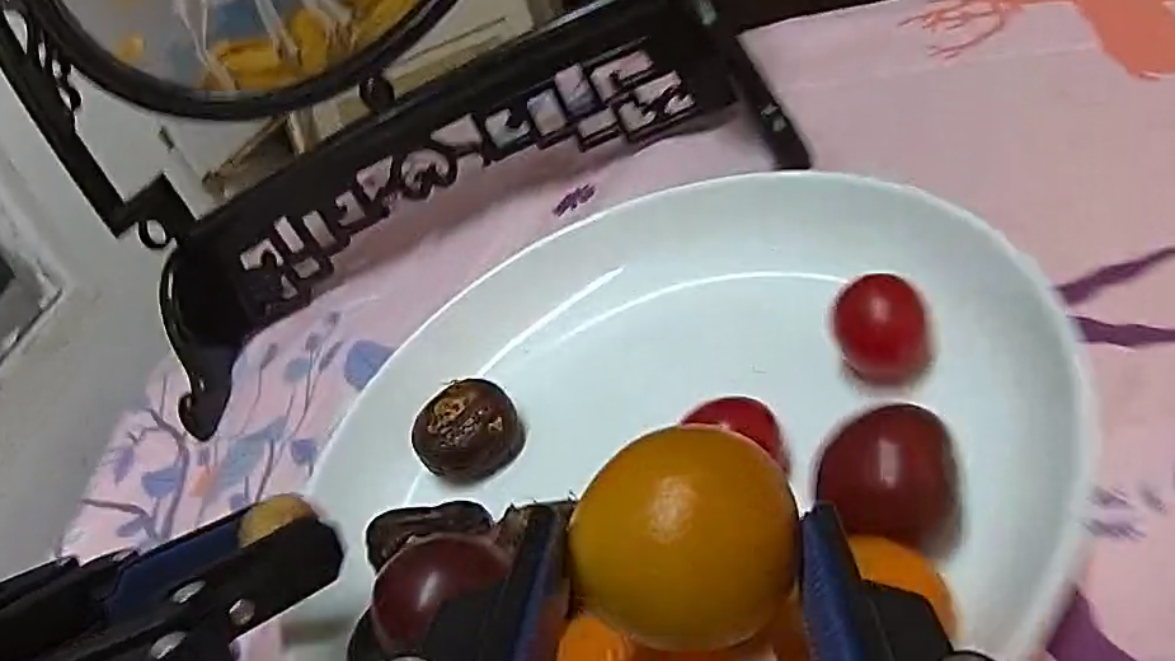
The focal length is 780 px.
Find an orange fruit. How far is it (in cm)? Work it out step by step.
Position in the image: (682, 542)
Edges: (568, 537), (795, 537)
Span in the image = 795 - 568 = 227 px
True span ≈ 3.5 cm
Distance = focal length * true span / span in the image = 780 * 3.5 / 227 = 12.0 cm
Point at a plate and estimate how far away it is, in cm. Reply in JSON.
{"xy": [668, 300], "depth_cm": 30.3}
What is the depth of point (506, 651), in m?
0.08
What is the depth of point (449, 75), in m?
0.39
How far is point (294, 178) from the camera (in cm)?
40.2
